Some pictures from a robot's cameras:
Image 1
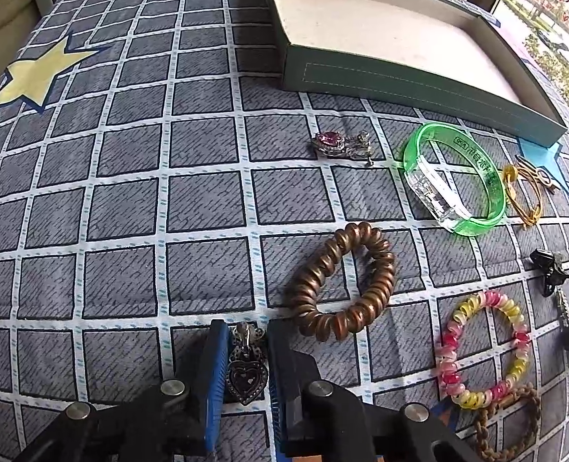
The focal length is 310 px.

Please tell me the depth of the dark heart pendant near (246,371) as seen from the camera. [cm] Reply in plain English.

About 11.6 cm.

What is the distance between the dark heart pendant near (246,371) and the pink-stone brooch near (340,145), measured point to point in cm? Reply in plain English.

Best guess: 12.4 cm.

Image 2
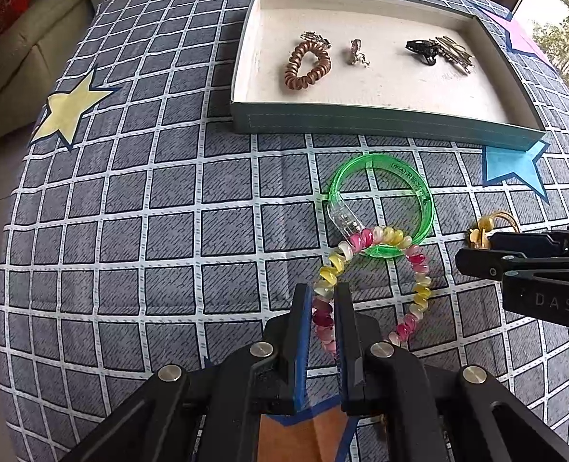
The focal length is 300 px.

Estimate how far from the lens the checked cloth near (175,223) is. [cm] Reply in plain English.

The depth is 20.5 cm.

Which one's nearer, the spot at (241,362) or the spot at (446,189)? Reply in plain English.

The nearer one is the spot at (241,362).

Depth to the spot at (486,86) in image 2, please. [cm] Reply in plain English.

The depth is 24.8 cm.

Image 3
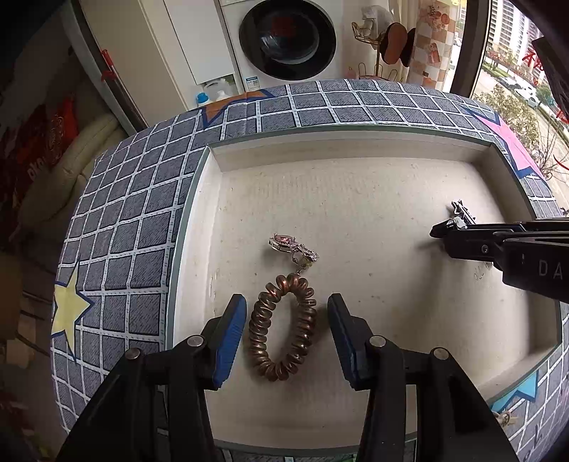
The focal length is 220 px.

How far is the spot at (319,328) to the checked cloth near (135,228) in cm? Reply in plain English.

Somewhere around 19.7 cm.

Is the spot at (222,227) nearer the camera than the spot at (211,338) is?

No

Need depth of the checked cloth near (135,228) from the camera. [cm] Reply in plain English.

About 18.6 cm from the camera.

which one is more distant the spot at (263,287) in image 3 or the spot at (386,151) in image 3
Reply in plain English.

The spot at (386,151) in image 3 is farther.

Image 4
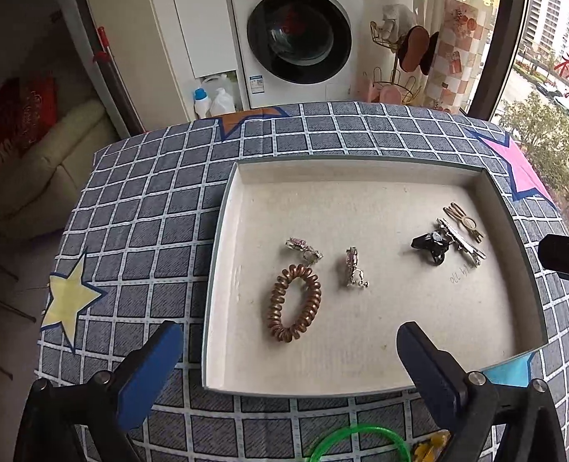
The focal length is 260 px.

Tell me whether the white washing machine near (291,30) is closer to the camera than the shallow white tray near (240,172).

No

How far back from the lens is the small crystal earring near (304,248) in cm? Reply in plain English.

Its depth is about 21.4 cm.

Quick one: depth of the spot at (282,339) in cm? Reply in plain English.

Its depth is about 17.5 cm.

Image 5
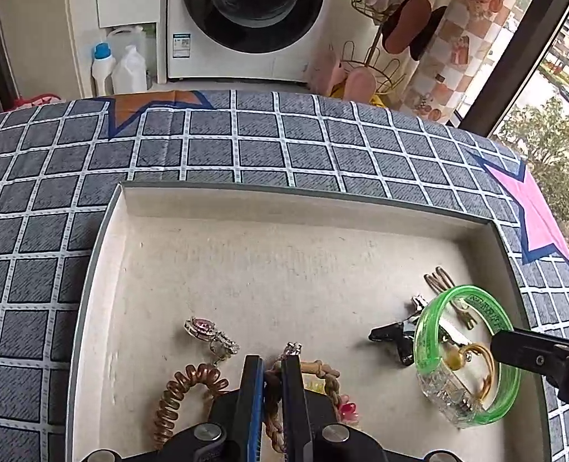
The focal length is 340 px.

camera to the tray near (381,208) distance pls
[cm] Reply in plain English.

Depth: 24.3 cm.

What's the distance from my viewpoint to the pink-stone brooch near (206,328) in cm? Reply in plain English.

Looks like 17.9 cm.

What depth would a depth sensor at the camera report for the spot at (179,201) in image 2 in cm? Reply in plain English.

I'd say 21.1 cm.

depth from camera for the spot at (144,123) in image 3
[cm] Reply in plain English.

75.0 cm from the camera.

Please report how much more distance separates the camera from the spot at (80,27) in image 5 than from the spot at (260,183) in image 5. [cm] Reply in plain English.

54.0 cm.

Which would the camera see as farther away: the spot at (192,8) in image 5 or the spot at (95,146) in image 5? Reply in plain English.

The more distant is the spot at (192,8) in image 5.

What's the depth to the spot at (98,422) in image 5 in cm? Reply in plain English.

14.5 cm or so.

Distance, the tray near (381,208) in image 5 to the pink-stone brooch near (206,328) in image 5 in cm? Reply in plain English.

Roughly 14.8 cm.

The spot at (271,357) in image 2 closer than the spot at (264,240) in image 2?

Yes

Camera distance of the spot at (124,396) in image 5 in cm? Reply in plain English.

Maybe 15.9 cm.

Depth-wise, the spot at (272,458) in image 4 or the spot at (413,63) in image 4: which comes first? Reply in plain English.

It's the spot at (272,458) in image 4.

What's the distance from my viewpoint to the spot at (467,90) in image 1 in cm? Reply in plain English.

It's roughly 18.1 cm from the lens.

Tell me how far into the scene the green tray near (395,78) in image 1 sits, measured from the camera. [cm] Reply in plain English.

Approximately 17.8 cm.

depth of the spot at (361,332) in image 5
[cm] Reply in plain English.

Depth: 20.9 cm.

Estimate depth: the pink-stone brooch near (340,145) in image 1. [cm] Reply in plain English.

The depth is 16.5 cm.

